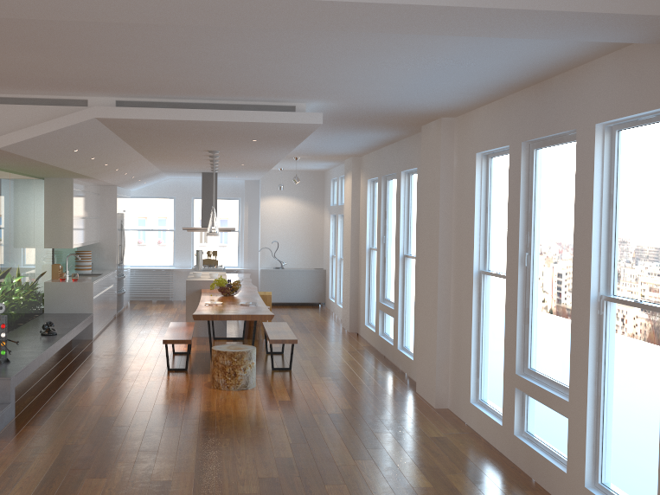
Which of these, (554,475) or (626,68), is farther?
(554,475)

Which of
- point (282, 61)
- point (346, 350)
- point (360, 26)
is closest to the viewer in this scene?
point (360, 26)

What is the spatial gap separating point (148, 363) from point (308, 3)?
6.74 metres

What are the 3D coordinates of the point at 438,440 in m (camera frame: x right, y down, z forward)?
(0.87, 1.54, 6.17)

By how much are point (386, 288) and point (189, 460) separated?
5154 mm

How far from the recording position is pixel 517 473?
5425 mm

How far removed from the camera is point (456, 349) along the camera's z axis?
7020mm

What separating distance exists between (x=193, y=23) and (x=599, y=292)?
2.76 m

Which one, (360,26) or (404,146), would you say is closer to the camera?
(360,26)

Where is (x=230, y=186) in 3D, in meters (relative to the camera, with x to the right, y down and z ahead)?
(-2.08, -1.27, 15.94)

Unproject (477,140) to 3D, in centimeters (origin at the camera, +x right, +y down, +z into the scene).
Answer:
(124, -90, 653)

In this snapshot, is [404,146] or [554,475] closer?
[554,475]

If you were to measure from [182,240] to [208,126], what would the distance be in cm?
963

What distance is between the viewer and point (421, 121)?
7429 mm

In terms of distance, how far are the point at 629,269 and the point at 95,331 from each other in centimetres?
835

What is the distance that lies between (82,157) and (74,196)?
288 centimetres

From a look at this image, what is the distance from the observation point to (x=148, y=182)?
1453 centimetres

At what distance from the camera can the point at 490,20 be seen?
3331mm

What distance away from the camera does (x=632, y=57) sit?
412 centimetres

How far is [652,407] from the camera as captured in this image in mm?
4039

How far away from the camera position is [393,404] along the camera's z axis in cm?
734

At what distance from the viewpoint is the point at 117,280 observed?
13.2m

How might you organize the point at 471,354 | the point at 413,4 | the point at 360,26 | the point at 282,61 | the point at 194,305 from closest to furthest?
1. the point at 413,4
2. the point at 360,26
3. the point at 282,61
4. the point at 471,354
5. the point at 194,305
